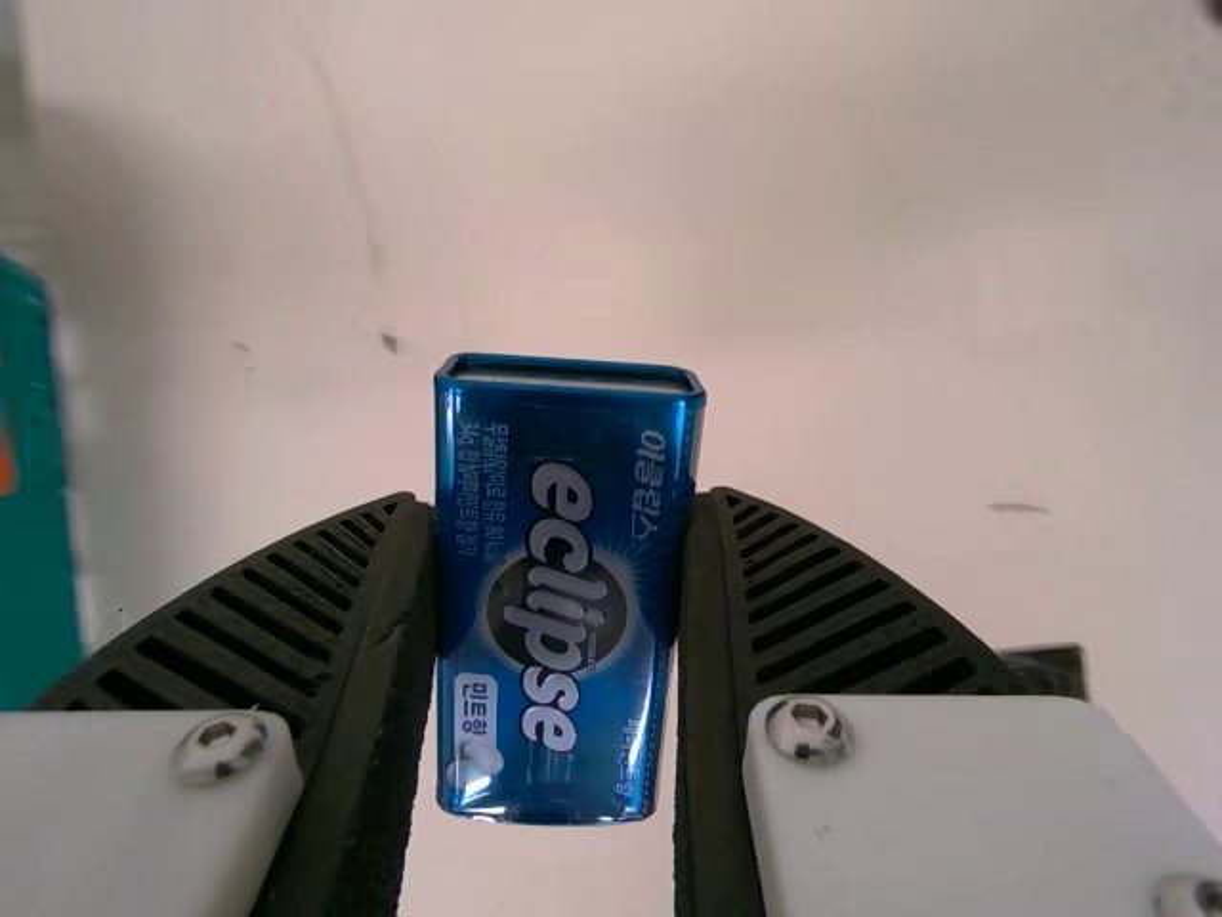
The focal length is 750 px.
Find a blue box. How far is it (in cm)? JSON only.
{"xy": [558, 430], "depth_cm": 10.9}
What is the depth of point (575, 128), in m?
0.290
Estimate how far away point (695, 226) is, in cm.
29.0
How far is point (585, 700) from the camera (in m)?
0.120
